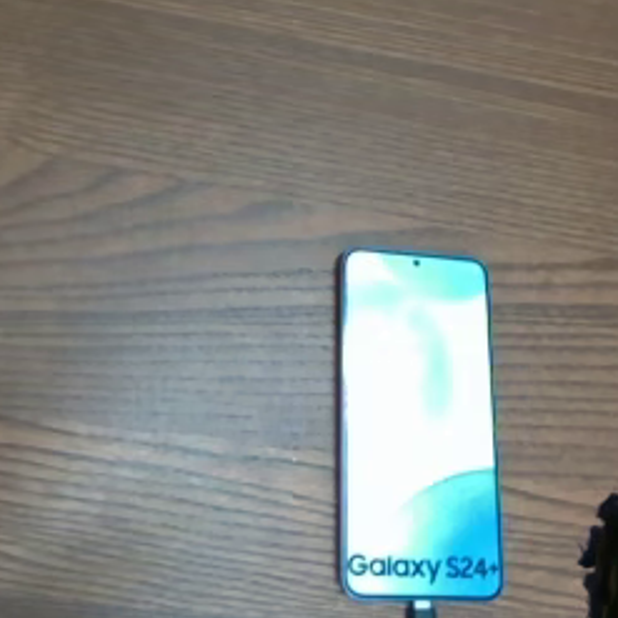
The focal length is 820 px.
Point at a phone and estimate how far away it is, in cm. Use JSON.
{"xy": [421, 489], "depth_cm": 36.5}
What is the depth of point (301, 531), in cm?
35.9
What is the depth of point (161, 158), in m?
0.395
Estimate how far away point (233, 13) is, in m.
0.425
